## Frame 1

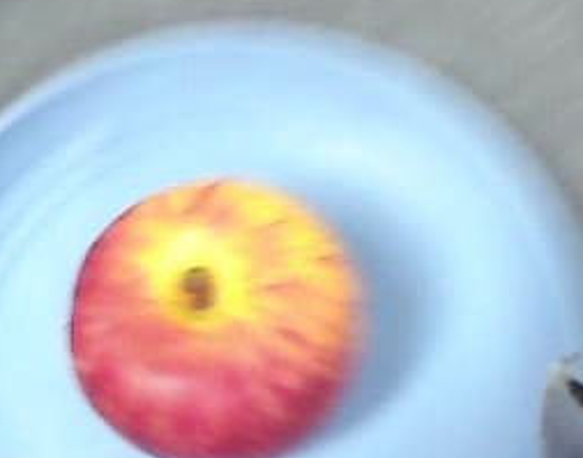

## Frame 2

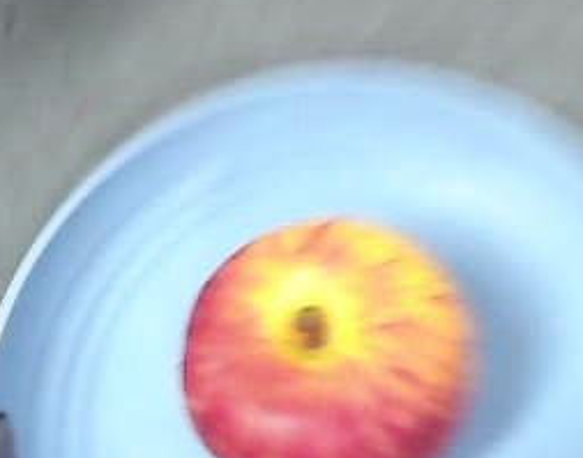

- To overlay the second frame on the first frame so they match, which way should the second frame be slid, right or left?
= left
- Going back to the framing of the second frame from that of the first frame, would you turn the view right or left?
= left
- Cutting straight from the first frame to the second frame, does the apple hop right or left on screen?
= right
